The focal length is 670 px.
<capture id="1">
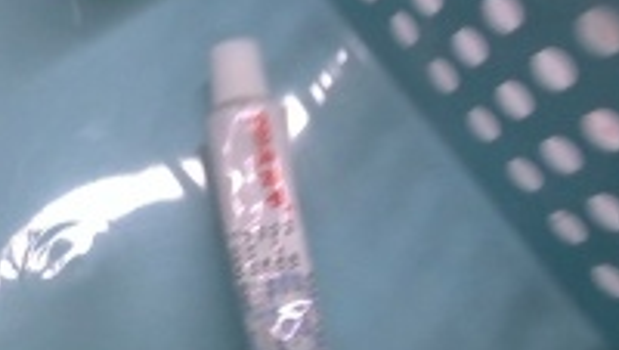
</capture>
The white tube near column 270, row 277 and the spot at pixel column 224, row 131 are 3.4 cm apart.
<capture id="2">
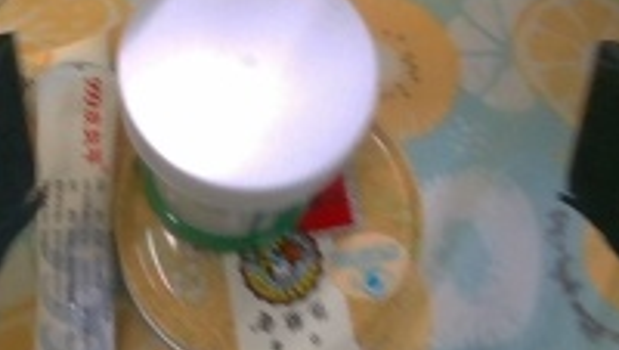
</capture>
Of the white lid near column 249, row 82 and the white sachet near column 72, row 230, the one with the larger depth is the white sachet.
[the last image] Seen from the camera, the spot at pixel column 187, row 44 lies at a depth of 10.3 cm.
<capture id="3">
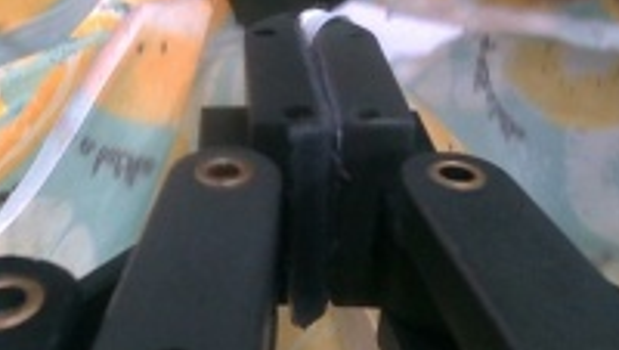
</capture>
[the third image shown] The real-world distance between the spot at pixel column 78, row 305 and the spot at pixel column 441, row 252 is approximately 3.7 cm.
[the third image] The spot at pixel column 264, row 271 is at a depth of 6.6 cm.
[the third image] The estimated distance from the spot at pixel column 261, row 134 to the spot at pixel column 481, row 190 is 2.8 cm.
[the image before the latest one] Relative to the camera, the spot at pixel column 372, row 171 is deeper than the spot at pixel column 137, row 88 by 5.9 cm.
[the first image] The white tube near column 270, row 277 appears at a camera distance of 14.5 cm.
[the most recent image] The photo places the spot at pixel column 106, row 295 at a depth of 7.1 cm.
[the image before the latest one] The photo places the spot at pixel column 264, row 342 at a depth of 14.3 cm.
